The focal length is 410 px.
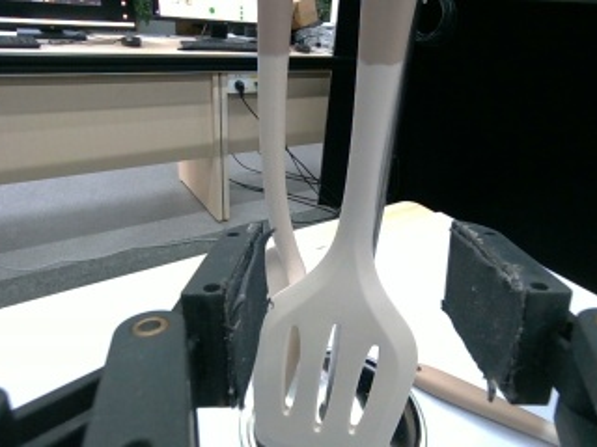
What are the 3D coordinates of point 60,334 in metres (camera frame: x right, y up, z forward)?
(-0.233, -0.109, 0.410)

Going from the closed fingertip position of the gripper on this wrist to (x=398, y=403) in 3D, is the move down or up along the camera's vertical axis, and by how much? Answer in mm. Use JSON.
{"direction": "down", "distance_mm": 78}

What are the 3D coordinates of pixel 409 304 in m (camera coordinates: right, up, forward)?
(0.129, -0.094, 0.462)

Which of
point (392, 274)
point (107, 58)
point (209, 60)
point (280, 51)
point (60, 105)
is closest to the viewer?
point (280, 51)

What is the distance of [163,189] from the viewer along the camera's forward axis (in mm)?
2005

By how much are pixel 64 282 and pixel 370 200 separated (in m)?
1.433

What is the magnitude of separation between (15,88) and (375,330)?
1.391m

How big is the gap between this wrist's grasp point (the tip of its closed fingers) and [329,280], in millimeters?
75

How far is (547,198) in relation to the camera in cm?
109.4

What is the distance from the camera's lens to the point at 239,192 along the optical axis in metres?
2.001

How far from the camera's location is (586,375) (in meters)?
0.059

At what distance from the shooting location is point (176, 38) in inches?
64.54

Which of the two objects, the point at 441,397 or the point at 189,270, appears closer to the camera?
the point at 441,397

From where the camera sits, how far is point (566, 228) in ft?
3.509

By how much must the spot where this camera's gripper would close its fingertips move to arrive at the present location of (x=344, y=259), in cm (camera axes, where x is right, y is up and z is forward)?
(0.2, -1.0, 6.6)

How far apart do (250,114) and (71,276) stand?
85.3 cm

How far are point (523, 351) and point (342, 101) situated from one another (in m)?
1.409

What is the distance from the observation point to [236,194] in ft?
6.480

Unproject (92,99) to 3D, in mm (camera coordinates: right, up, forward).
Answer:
(-648, 392, 1311)

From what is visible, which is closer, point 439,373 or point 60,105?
point 439,373

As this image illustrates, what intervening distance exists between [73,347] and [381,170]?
1.199ft

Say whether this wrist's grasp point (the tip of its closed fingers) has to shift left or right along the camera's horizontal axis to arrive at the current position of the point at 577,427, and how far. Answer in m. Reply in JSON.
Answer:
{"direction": "right", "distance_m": 0.028}

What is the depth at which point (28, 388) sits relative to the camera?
13.56 inches

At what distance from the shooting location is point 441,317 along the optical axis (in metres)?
0.445

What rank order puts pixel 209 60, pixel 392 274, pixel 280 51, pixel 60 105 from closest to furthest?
pixel 280 51, pixel 392 274, pixel 209 60, pixel 60 105

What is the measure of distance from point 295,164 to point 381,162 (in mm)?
1939
